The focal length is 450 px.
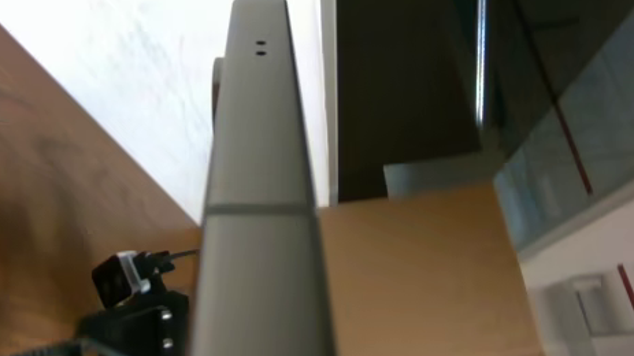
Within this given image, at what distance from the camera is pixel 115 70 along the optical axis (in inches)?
22.08

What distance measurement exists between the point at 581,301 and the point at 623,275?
49.0cm

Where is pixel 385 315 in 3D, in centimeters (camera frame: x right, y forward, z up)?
(15.5, 103.5, -31.8)

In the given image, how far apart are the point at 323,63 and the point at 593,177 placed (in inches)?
121.76

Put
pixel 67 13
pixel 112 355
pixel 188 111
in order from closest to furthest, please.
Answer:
pixel 112 355 → pixel 67 13 → pixel 188 111

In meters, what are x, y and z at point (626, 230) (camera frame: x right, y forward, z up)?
(1.968, 3.005, -0.341)

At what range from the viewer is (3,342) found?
1.312 ft

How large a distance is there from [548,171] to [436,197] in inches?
110.56

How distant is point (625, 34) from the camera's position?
284.5 cm

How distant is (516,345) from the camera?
1.00m

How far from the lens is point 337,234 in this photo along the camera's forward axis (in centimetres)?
112.8

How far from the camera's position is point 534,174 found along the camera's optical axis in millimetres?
3702

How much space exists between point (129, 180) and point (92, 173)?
0.443ft

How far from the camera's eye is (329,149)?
2.953 ft

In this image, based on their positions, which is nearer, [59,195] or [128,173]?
[59,195]

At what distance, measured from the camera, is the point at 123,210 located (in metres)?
0.73

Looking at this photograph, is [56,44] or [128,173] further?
[128,173]

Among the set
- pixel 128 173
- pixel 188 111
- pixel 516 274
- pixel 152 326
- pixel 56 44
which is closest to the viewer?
pixel 152 326

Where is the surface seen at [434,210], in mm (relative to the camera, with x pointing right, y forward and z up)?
(291, 1144, -82)

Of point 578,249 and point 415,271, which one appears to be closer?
point 415,271

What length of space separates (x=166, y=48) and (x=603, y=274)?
147.62 inches

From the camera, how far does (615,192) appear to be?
2.96m

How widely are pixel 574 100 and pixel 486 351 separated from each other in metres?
2.82
